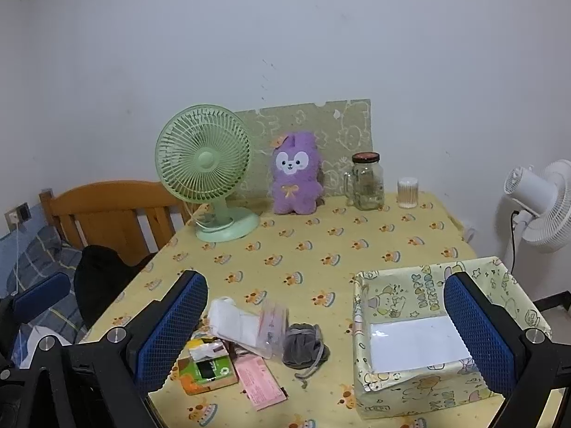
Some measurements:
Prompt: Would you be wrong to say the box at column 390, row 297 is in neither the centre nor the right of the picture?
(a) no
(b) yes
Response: b

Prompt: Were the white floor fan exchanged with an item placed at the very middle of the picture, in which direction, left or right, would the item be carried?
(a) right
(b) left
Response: a

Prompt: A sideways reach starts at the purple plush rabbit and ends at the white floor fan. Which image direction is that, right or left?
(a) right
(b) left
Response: a

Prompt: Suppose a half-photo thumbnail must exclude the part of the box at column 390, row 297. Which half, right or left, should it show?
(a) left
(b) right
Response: a

